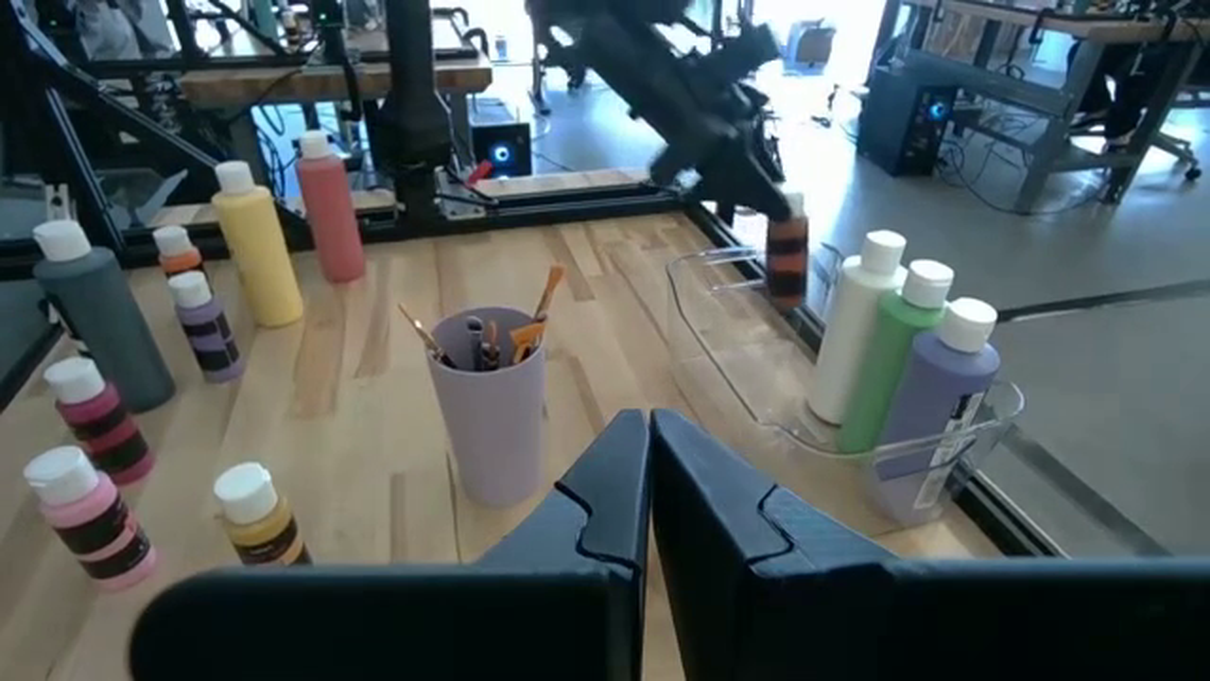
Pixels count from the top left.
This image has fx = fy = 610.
Question: As a diptych made by cutting this image in two, which panel omits the yellow bottle at (246, 209), right or left?
Answer: right

Question: Which side of the image centre is crowded by the white cap at (61, 473), right or left?
Answer: left

Question: To focus on the pink bottle at (322, 167) instead of the white cap at (61, 473), should a photographer set the lens farther or nearer?
Answer: farther

Question: Would a student be correct in claiming the camera is closer to the white cap at (61, 473) than to the pink bottle at (322, 167)?
Answer: yes

Question: After a vertical flip of this frame, where would the pink bottle at (322, 167) appear: left or right?
Answer: left

Question: Suppose you tipped the photo onto its side so its top edge faced right. Which of the pink bottle at (322, 167) or the white cap at (61, 473) would sit nearer the left edge?
Answer: the white cap

